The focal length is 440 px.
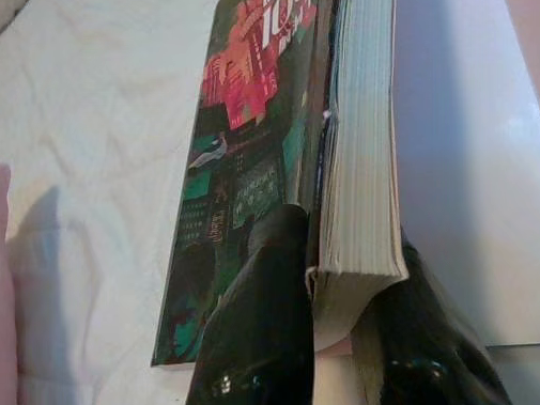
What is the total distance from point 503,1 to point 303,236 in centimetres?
9.9

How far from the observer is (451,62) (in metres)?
0.124

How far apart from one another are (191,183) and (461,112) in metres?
0.115

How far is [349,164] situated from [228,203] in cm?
8.9

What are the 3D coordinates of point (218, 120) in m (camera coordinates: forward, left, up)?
(0.191, 0.023, 0.036)

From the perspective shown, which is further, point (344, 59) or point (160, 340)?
point (160, 340)

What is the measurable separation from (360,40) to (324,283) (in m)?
0.061

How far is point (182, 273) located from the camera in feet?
0.564

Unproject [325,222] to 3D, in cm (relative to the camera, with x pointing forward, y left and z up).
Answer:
(7.2, -0.9, -0.3)

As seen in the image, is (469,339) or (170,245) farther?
(170,245)

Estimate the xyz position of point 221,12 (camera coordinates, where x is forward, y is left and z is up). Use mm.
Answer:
(229, 26, 102)

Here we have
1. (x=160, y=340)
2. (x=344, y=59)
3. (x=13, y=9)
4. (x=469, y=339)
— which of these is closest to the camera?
(x=469, y=339)

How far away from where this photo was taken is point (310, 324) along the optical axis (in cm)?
6.4

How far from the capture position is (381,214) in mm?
73

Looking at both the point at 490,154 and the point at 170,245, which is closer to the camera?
the point at 490,154

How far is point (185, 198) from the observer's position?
190mm

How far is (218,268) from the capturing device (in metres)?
0.151

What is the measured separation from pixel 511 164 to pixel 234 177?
0.095 m

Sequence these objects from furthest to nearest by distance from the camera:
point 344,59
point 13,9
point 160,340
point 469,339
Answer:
1. point 13,9
2. point 160,340
3. point 344,59
4. point 469,339

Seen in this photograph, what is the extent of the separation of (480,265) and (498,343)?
0.018 meters

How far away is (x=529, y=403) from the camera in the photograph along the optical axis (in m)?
0.089

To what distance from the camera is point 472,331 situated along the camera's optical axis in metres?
0.063

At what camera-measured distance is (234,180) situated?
0.539 feet
